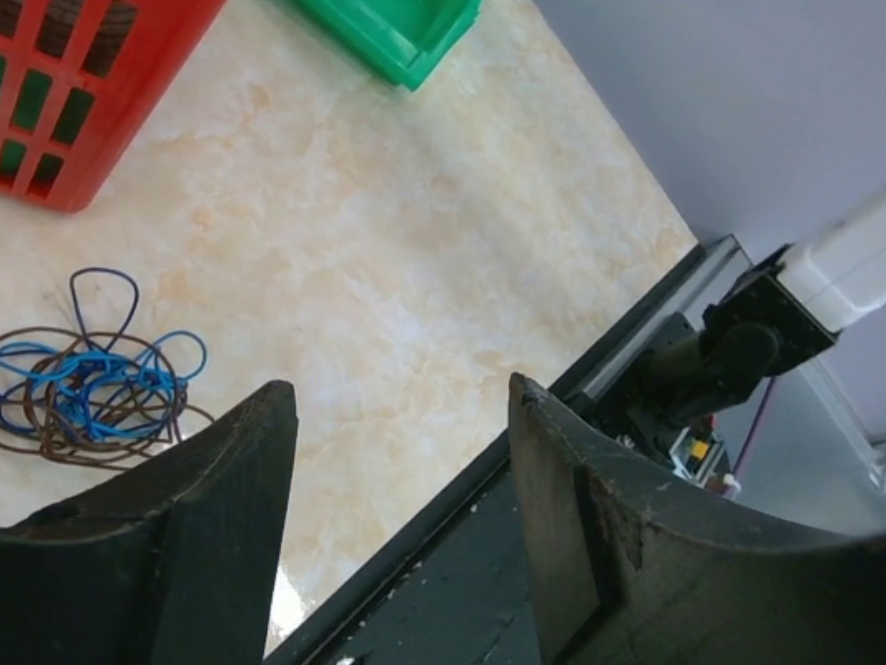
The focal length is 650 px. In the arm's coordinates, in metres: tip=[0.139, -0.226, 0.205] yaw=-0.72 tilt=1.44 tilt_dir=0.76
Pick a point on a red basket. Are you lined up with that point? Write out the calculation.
Red basket: pixel (24, 42)
Going straight down, the gripper lands at: (167, 539)
Error right in the picture ≈ -0.107 m
Error up in the picture ≈ 0.126 m
Picture right, in the arm's axes = (cos(yaw), sin(yaw)) = (cos(-0.72), sin(-0.72)) = (0.752, -0.659)
Picture up, in the arm's axes = (-sin(yaw), cos(yaw)) = (0.659, 0.752)
Move = error right × picture right + error up × picture up = -0.107 × (0.752, -0.659) + 0.126 × (0.659, 0.752) = (0.003, 0.165) m
Target = tip + move = (0.139, -0.226) + (0.003, 0.165) = (0.142, -0.061) m
Length of the move = √(0.003² + 0.165²) = 0.165 m
Lined up (within 0.02 m)? 0.165 ≥ 0.02, so no
